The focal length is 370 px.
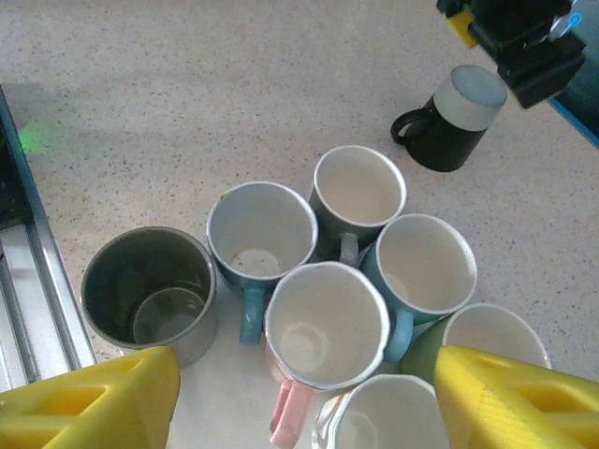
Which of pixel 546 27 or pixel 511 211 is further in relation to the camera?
pixel 511 211

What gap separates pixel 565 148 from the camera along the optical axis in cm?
53.4

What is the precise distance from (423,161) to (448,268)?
0.670ft

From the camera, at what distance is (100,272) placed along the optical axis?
238 mm

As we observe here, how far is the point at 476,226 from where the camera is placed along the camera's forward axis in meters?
0.438

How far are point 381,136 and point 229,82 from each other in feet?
0.696

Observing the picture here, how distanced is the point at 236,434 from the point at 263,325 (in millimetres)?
109

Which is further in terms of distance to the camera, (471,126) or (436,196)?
(436,196)

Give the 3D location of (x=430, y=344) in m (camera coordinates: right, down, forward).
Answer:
(0.094, 0.085, 0.265)

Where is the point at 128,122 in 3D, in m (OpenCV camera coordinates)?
(-0.201, -0.124, 0.425)

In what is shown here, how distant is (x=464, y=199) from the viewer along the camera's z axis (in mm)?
455

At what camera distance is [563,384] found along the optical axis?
0.226ft

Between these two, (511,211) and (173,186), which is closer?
(173,186)

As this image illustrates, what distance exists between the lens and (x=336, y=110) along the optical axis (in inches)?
19.29

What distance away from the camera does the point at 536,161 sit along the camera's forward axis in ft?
1.675

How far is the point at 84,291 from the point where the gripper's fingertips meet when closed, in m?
0.181

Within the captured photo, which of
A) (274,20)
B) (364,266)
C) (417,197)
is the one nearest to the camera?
(364,266)

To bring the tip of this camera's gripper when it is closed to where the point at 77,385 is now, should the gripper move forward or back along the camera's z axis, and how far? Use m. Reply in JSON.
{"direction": "back", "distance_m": 0.023}

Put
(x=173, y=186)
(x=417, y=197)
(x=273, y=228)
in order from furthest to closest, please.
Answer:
(x=417, y=197) → (x=173, y=186) → (x=273, y=228)

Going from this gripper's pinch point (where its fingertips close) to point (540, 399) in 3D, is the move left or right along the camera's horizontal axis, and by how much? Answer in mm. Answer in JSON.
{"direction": "right", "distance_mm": 46}

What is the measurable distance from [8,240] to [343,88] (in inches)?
16.93

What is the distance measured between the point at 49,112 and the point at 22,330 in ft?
0.818

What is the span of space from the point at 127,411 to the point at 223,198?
21.6cm

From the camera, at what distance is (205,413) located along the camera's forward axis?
297mm

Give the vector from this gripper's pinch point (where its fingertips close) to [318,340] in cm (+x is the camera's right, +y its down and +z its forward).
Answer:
(1.4, 6.4, 22.9)

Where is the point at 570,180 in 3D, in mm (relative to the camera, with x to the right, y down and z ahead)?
(375, -67, 504)

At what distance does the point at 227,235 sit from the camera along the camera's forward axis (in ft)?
1.012
